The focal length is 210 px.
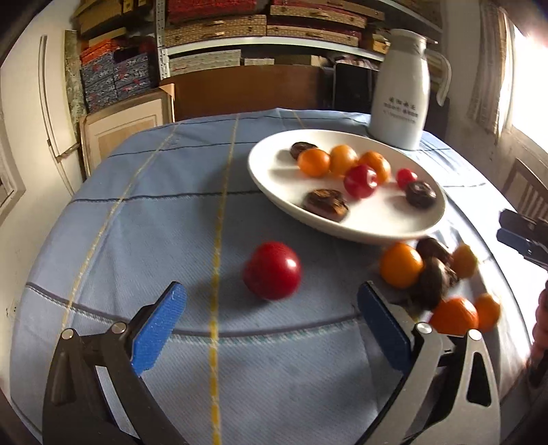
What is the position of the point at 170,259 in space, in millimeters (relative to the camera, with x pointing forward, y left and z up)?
(175, 92, -31)

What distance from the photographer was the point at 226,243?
191 millimetres

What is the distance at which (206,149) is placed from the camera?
34.7cm

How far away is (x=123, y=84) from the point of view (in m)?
0.80

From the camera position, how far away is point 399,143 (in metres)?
0.39

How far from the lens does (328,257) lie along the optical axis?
0.18 m

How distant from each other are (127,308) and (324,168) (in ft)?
0.83

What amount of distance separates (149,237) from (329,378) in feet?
0.68

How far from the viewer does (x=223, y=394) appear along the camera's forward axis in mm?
98

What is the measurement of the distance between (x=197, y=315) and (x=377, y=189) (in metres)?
0.25

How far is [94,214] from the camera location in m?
0.22

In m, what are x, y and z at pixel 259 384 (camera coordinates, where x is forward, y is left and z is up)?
(0.104, 0.007, -0.099)

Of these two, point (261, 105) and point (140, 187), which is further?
point (261, 105)

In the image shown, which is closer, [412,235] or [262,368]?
[262,368]

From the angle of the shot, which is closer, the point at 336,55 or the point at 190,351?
the point at 190,351

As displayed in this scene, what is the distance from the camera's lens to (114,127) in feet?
2.75

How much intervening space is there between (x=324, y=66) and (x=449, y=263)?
1.30 meters

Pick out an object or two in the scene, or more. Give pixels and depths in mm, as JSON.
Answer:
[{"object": "loose red fruit", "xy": [273, 270], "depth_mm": 128}, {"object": "red plum", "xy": [360, 181], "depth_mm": 206}, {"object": "white jug", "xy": [400, 92], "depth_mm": 321}, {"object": "white plate", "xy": [393, 225], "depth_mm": 196}, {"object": "worktop", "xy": [136, 212], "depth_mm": 221}]
